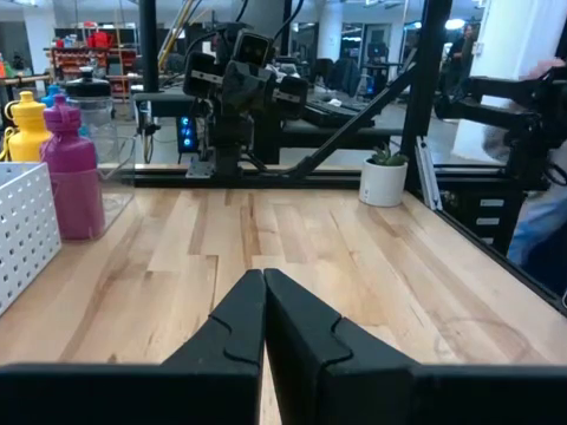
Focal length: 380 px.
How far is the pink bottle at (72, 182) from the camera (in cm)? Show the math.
Real size ≈ 19.7 cm
Opposite edges: (58, 94), (82, 239)
Size in pixels = √((82 - 58)² + (239 - 94)²) = 147 px
Depth = focal length × real size / size in pixels = 380 × 19.7 / 147 = 50.9 cm
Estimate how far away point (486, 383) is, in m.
0.035
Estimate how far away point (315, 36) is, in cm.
400.9
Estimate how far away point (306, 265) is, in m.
0.488
